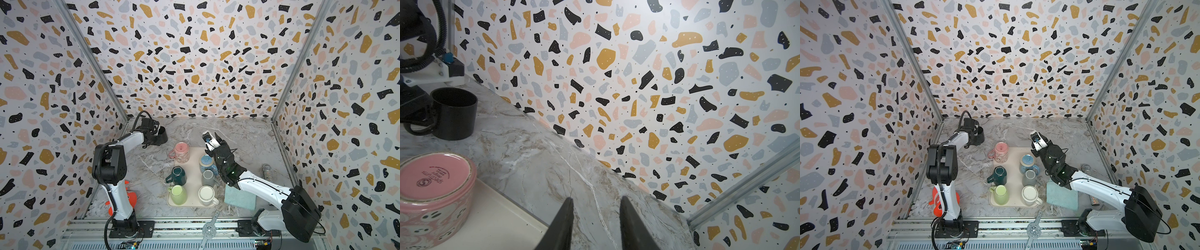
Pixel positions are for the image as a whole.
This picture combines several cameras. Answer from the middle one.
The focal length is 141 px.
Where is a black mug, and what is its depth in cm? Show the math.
Position in the image: (454, 113)
Edge pixels: (438, 137), (446, 87)
Size in pixels = sqrt((446 - 438)^2 + (137 - 87)^2) = 51 px
Real size: about 11.5 cm
Distance = focal length * real size / size in pixels = 141 * 11.5 / 51 = 31.8 cm
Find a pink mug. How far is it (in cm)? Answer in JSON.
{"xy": [432, 179], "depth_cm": 18.9}
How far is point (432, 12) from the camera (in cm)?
48.8
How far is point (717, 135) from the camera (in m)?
0.471
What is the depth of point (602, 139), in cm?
57.2
